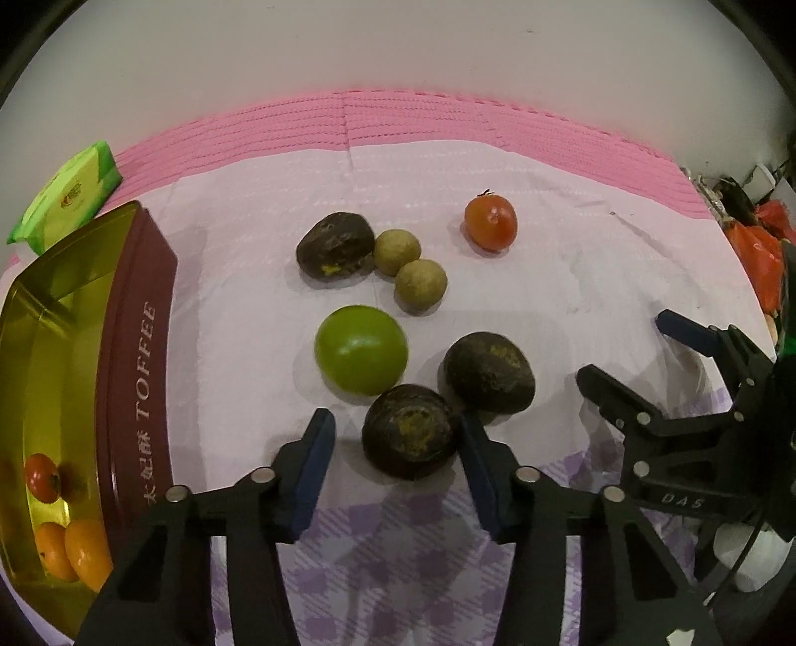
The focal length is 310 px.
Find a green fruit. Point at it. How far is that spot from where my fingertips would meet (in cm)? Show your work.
Where the fingertips would meet: pixel (395, 418), depth ≈ 13.1 cm
Green fruit: pixel (360, 344), depth ≈ 10.8 cm
Ahead = object depth − fingertip depth = 10.8 − 13.1 = -2.3 cm
Right of the fingertips ≈ -1.2 cm
Down from the fingertips ≈ -3.3 cm
Total distance = √(ahead² + right² + down²) = √((-2.3)² + (-1.2)² + (-3.3)²) = 4.2 cm
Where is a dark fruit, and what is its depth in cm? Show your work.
Position in the image: (410, 431)
Opposite edges: (373, 465), (444, 400)
Span in pixels = √((444 − 373)² + (465 − 400)²) = 96 px
Physical span ≈ 3.6 cm
Depth = focal length × physical span / span in pixels = 310 × 3.6 / 96 = 11.6 cm
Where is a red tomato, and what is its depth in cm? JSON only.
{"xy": [490, 218], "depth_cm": 15.7}
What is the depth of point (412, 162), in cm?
20.9
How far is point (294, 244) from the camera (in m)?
0.166
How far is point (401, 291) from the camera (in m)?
0.144
